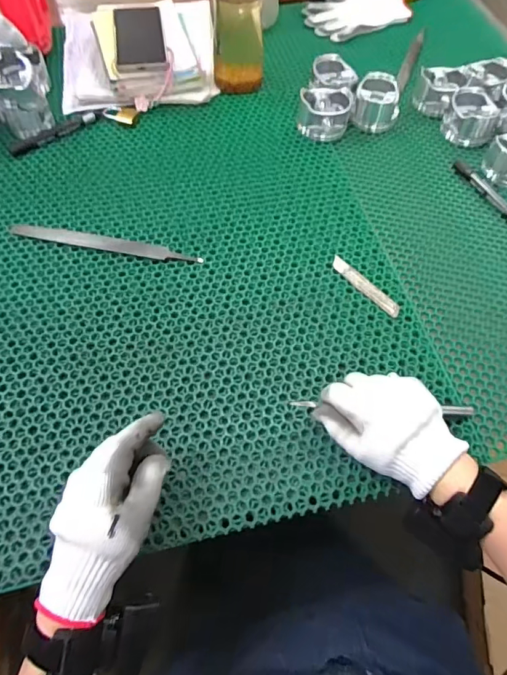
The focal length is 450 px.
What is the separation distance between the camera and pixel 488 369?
488 millimetres

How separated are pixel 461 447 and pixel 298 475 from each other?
0.147m

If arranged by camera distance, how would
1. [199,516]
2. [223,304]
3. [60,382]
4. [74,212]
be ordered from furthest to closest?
[74,212]
[223,304]
[60,382]
[199,516]

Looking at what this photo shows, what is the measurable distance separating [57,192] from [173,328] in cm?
27.3

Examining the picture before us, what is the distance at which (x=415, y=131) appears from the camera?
27.57 inches

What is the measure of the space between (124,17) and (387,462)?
2.510 feet

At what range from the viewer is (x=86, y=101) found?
2.255ft

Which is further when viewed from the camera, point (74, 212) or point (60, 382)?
point (74, 212)

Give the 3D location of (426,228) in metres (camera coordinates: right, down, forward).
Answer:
(0.226, -0.143, 0.591)

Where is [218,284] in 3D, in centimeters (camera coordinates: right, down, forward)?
(-4.1, -6.3, 53.4)

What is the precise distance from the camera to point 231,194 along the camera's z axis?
0.608 meters

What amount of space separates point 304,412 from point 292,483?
0.071 metres

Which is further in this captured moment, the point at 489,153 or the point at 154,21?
the point at 154,21

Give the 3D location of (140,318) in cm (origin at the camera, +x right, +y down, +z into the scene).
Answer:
(-12.7, -2.1, 50.9)

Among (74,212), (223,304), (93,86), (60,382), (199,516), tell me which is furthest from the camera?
(93,86)

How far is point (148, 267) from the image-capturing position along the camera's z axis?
1.789 feet

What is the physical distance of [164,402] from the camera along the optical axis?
1.507ft

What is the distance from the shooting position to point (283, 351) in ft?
1.609

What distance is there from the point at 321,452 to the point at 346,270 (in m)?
0.226

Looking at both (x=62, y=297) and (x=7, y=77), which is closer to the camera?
(x=62, y=297)

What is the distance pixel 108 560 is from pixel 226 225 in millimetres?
403

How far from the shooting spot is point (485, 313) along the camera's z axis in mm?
524

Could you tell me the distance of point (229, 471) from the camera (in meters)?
0.428
